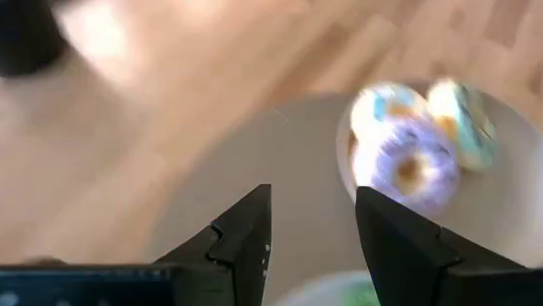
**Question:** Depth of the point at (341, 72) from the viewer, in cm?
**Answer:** 37.1

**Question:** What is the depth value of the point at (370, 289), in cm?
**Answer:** 23.0

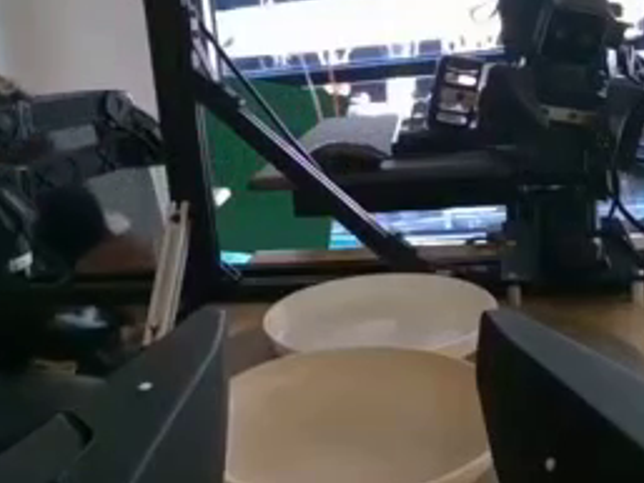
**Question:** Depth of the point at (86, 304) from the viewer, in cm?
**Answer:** 88.6

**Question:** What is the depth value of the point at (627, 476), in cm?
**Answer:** 7.1

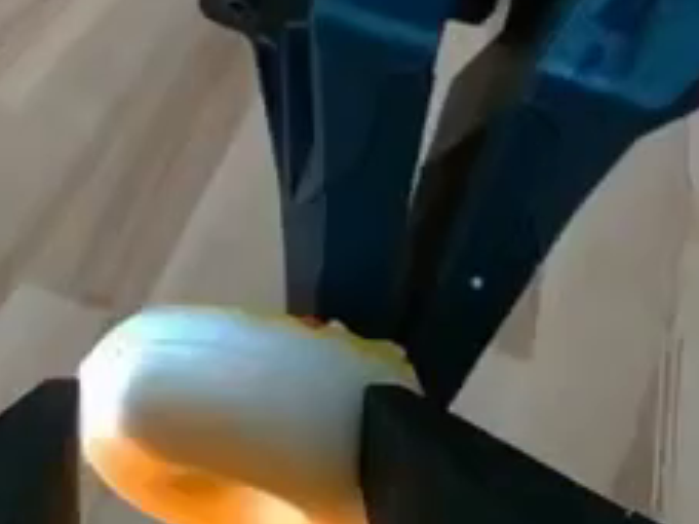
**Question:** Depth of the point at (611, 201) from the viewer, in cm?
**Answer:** 45.5

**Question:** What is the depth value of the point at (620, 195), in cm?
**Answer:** 45.8

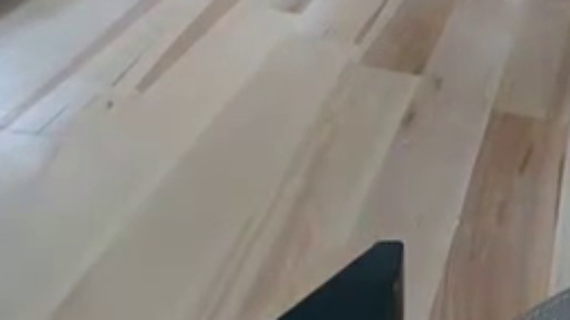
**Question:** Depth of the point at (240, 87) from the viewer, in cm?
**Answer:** 40.7

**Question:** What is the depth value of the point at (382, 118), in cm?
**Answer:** 37.9

